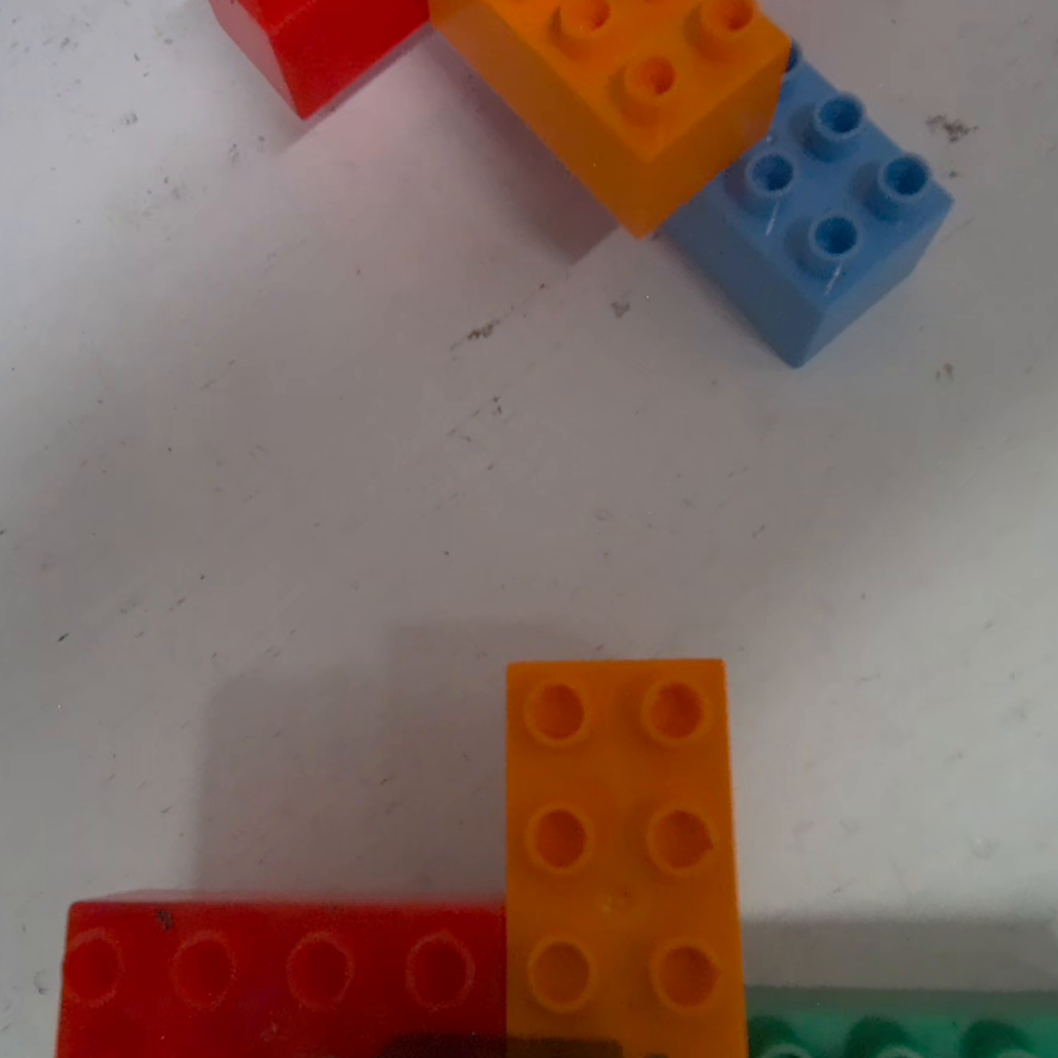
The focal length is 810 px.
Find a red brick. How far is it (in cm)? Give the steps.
Pixel: (221, 1017)
Edges: (59, 1026), (504, 1031)
Span in pixels = sqrt((504 - 59)^2 + (1031 - 1026)^2) = 445 px
Physical span ≈ 5.7 cm
Depth = focal length * physical span / span in pixels = 810 * 5.7 / 445 = 10.4 cm
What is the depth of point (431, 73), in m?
0.170
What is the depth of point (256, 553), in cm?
15.3
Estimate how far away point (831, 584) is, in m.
0.144
